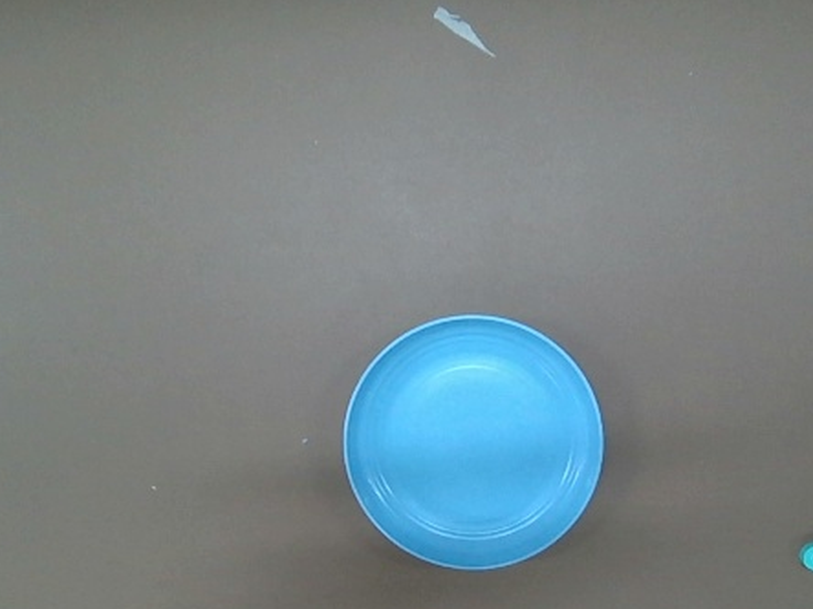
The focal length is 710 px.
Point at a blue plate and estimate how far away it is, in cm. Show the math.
Pixel: (473, 421)
Edge pixels: (345, 441), (601, 441)
Apparent size = 601 - 345 = 256 px
Real size ≈ 19.6 cm
Depth = focal length * real size / apparent size = 710 * 19.6 / 256 = 54.4 cm
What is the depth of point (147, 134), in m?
0.54
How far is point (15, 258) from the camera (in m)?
0.55
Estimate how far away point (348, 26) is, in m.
0.52
